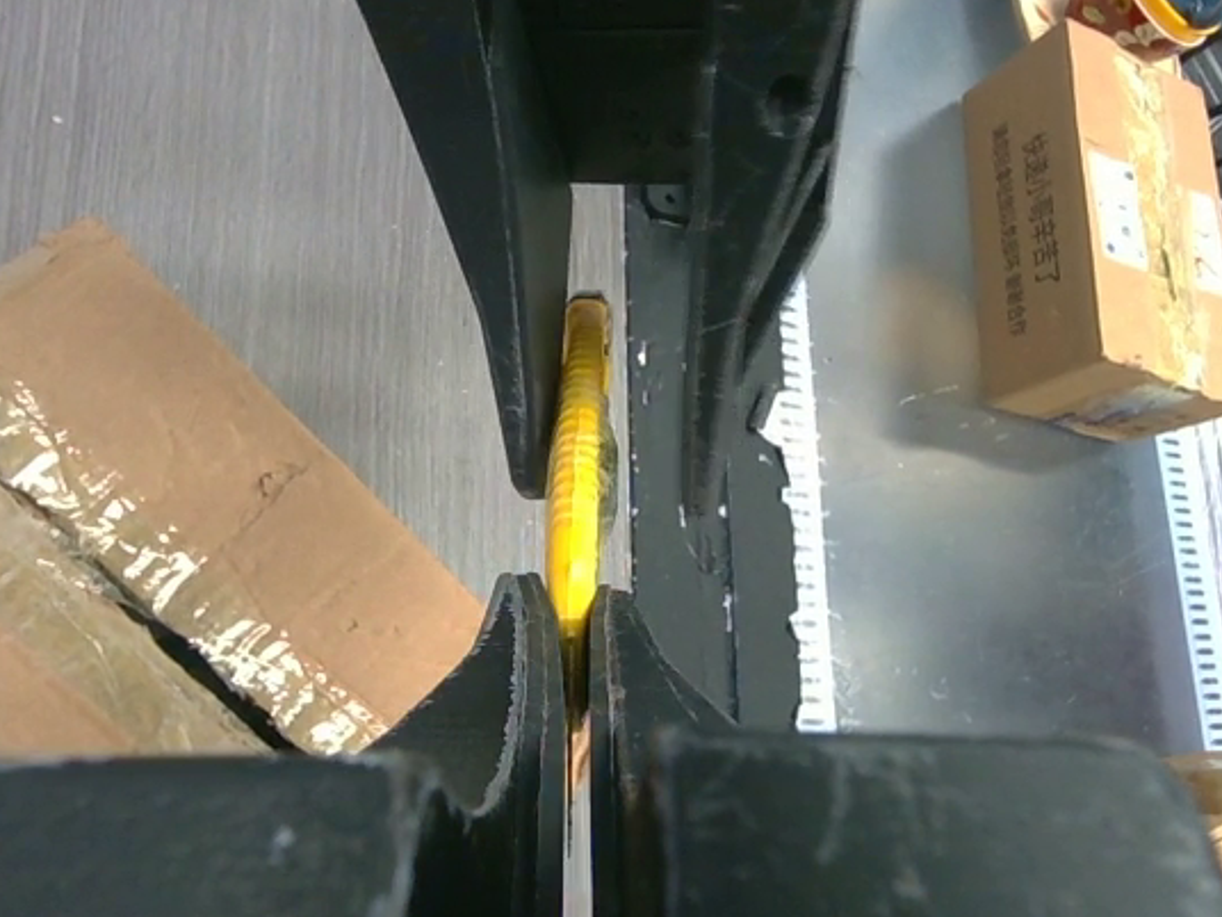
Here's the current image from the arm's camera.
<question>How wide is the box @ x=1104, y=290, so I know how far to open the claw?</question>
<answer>roughly 16.8 centimetres</answer>
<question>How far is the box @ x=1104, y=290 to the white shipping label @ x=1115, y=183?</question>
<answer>roughly 8.8 centimetres</answer>
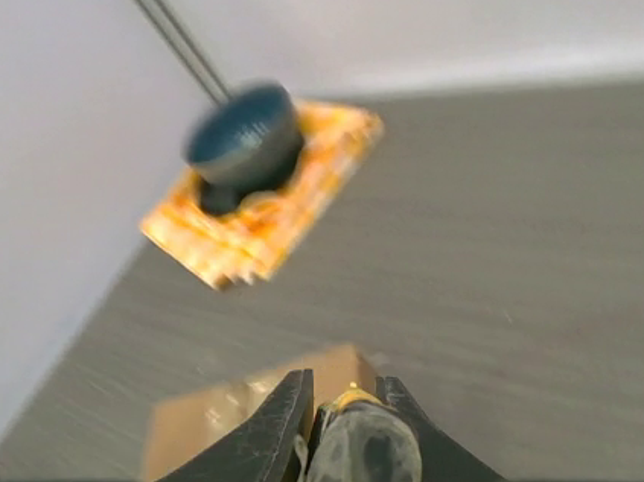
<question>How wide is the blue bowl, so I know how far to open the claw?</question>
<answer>roughly 12.8 centimetres</answer>
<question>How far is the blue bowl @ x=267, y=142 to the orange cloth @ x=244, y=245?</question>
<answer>roughly 11.1 centimetres</answer>
